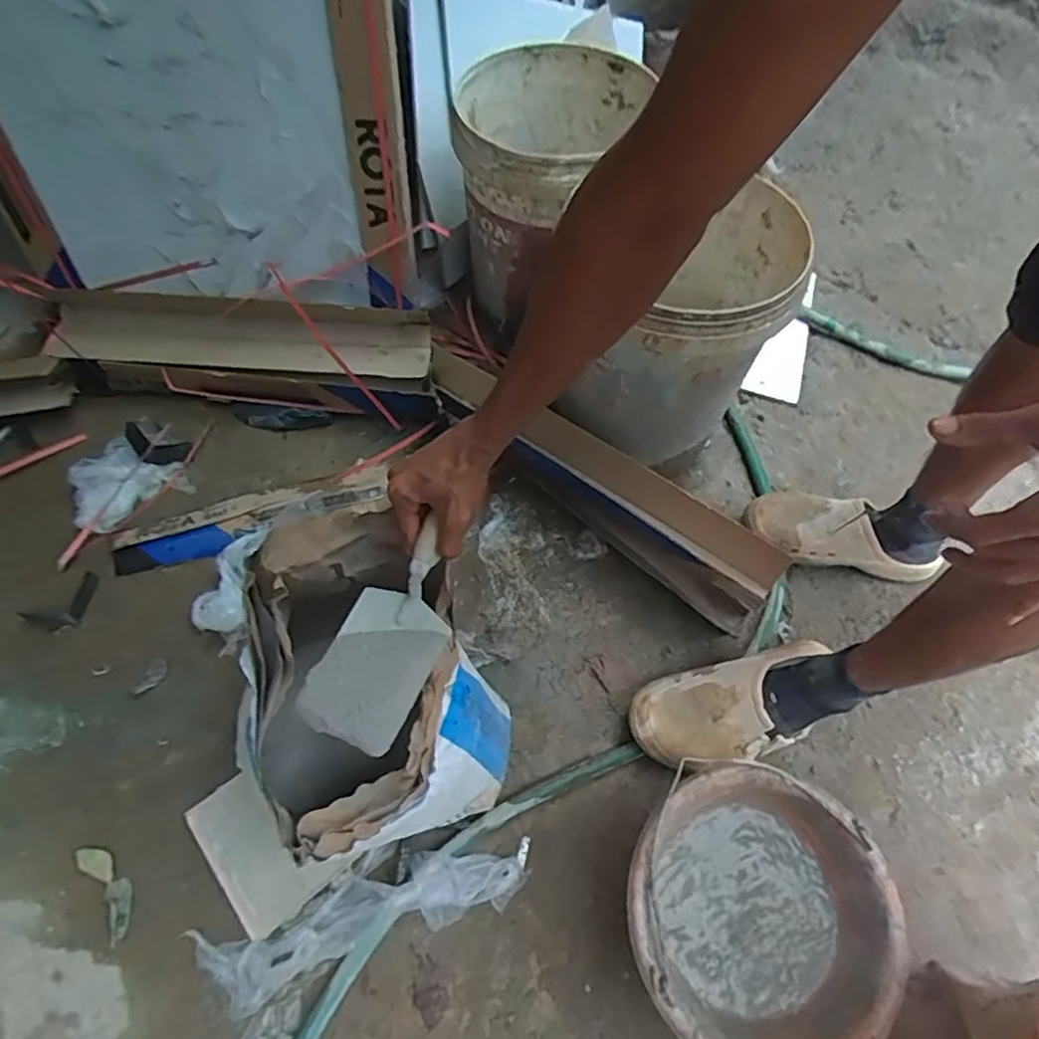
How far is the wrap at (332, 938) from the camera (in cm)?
68.3
